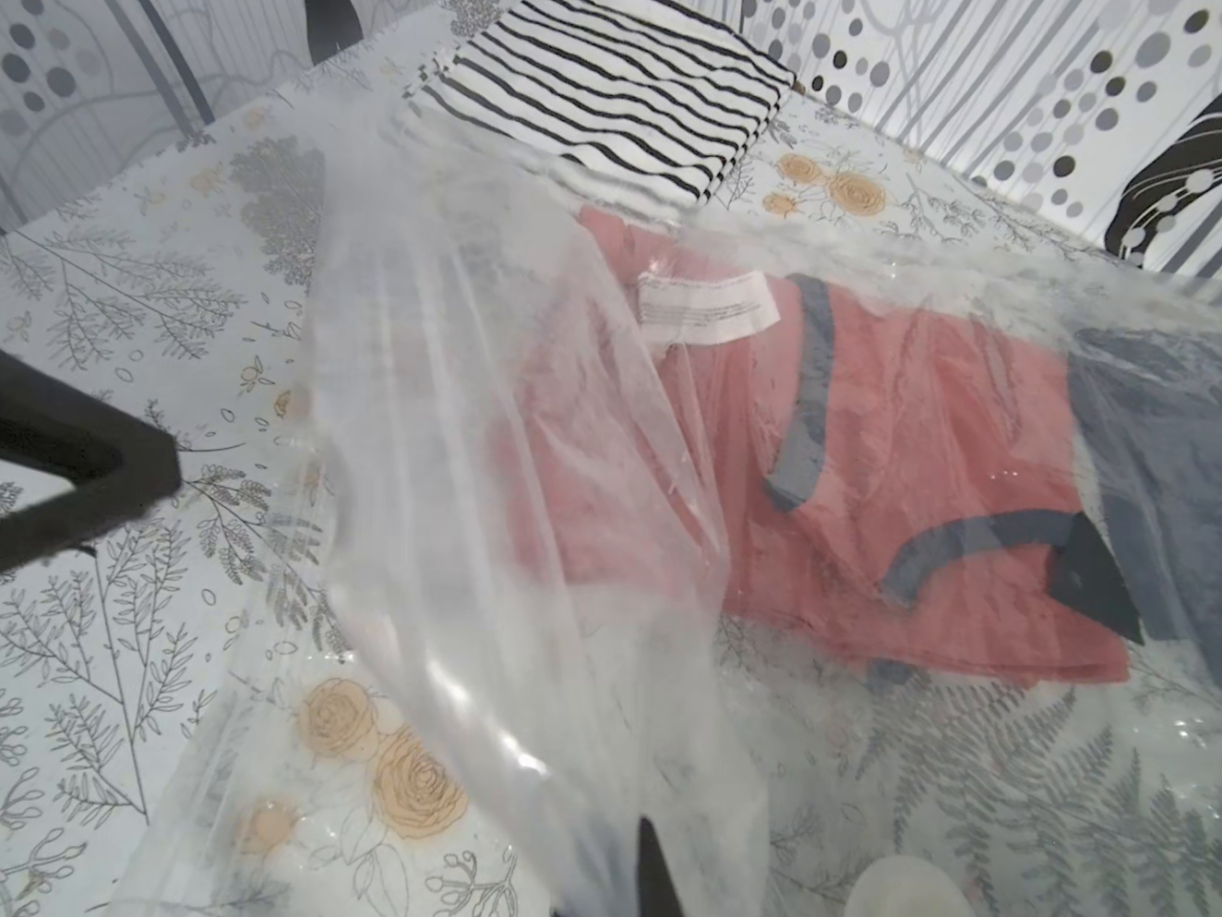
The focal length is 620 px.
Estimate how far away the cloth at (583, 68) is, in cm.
43.0
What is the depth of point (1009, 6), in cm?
38.6
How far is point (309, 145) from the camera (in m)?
0.373
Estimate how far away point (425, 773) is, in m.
0.231
